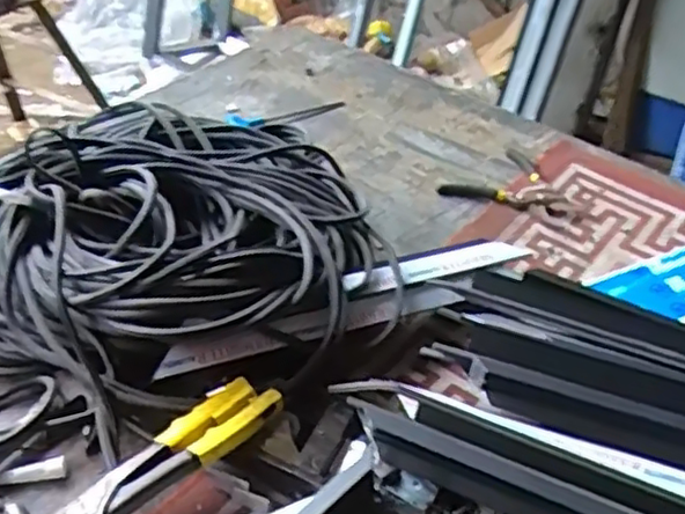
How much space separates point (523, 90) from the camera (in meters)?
1.881

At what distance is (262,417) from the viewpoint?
680mm

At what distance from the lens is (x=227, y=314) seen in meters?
0.698

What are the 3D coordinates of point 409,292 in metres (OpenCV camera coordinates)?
(0.071, 0.038, 0.815)

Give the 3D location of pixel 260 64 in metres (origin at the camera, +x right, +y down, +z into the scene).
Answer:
(-0.134, -0.317, 1.240)

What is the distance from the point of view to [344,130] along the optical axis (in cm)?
118.5

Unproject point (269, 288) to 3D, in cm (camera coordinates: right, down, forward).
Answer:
(-7.0, 3.0, 72.0)

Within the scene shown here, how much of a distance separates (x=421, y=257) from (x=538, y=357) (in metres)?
0.170

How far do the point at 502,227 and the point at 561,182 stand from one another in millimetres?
128

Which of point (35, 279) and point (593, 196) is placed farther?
point (593, 196)

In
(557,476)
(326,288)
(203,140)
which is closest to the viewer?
(557,476)

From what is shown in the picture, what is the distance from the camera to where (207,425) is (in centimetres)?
67.1

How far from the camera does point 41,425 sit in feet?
2.297

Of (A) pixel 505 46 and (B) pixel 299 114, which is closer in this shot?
(B) pixel 299 114

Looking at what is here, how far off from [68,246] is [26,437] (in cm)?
18.4

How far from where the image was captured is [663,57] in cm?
201.2

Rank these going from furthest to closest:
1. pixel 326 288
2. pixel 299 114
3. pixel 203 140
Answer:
pixel 299 114
pixel 203 140
pixel 326 288

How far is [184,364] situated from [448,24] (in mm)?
2060

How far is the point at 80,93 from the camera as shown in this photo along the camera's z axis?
7.104ft

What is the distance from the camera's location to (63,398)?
28.37 inches

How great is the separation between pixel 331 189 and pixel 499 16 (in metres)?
1.797

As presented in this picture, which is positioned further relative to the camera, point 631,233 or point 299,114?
point 299,114

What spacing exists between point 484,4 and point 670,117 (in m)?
0.718
